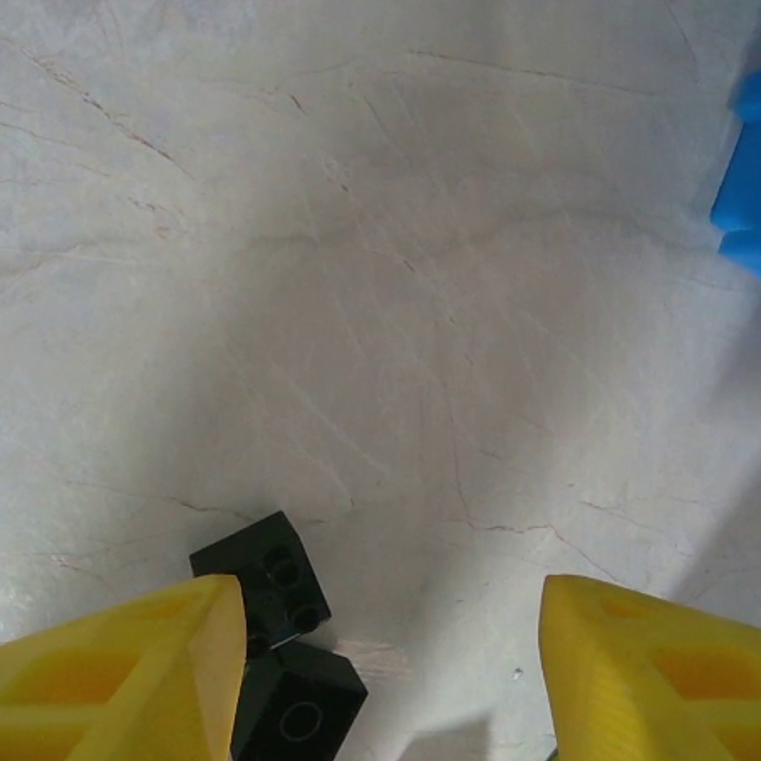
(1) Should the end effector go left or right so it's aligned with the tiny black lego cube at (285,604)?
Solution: left
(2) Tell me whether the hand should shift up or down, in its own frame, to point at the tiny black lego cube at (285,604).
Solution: down
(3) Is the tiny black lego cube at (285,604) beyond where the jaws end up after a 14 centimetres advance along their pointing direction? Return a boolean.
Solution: false
